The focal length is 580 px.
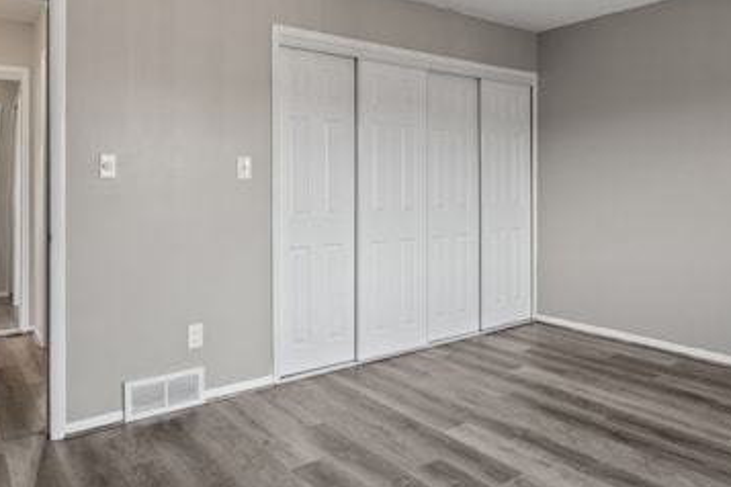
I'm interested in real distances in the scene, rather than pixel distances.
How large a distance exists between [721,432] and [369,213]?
92.7 inches

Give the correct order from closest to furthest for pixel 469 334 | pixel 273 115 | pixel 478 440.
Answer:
pixel 478 440
pixel 273 115
pixel 469 334

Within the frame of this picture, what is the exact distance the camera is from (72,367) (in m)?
2.98

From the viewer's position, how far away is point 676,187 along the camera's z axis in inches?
159

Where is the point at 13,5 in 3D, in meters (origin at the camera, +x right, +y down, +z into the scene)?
(-2.52, -1.73, 4.22)

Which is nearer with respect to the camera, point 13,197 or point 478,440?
point 478,440

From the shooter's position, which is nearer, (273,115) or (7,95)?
(273,115)

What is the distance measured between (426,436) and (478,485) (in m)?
0.49

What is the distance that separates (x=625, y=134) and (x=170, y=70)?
3.26 m

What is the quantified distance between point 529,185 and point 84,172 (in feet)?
11.5

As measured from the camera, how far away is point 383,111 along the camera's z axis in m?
4.03

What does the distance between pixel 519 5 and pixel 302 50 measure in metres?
1.72

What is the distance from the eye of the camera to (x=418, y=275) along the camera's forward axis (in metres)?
4.34

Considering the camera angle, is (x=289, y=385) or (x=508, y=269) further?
(x=508, y=269)

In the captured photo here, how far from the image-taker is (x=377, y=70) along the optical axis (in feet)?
13.0

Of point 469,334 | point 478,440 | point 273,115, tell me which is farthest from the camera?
point 469,334

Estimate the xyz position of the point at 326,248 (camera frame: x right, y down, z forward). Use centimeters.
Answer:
(-24, 2, 384)

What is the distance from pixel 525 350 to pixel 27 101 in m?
4.34

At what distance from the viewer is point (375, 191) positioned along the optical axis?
13.2ft

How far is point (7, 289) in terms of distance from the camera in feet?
17.0

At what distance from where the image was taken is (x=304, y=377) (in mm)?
3745

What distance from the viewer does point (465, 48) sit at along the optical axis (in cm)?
441

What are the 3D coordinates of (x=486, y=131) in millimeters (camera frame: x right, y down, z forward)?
(1002, -927, 4677)
